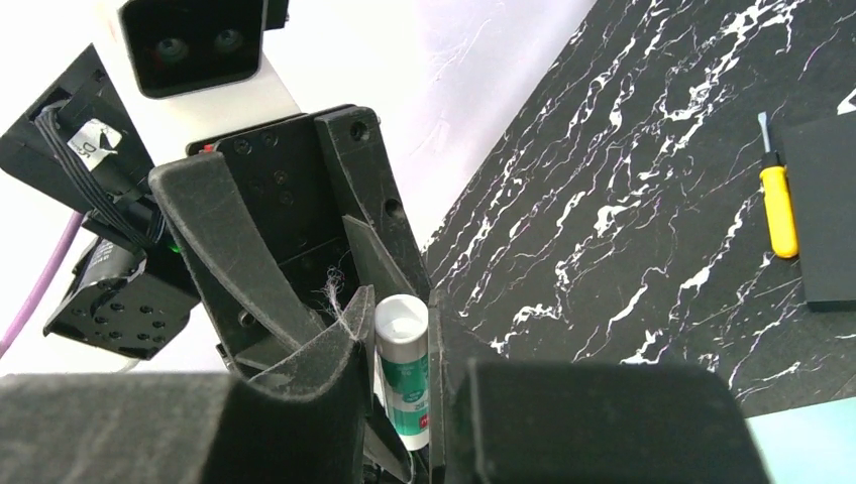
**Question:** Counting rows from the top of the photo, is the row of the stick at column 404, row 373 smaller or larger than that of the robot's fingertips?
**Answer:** Larger.

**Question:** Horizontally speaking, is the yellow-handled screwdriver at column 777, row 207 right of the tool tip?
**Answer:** Yes.

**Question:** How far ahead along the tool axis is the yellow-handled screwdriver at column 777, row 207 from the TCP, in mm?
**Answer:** Approximately 173mm.

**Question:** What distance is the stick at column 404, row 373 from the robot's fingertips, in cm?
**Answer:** roughly 2.5cm

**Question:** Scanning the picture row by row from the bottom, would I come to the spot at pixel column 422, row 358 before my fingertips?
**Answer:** Yes.

